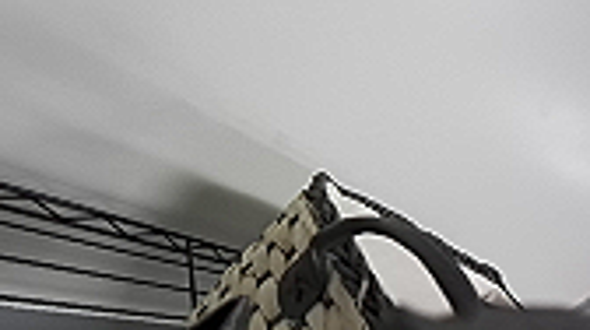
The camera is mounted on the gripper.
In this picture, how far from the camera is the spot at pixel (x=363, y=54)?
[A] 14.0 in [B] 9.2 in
[A]

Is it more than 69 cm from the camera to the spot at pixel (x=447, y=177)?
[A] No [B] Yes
[A]

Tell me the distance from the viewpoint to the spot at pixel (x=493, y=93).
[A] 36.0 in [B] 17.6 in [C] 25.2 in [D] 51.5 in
[B]

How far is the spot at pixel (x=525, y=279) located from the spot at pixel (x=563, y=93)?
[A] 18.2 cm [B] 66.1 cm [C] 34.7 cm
[B]

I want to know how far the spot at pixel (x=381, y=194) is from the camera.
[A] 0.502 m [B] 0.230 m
[A]

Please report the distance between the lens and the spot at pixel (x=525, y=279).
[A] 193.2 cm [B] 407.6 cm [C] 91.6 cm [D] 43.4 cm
[C]

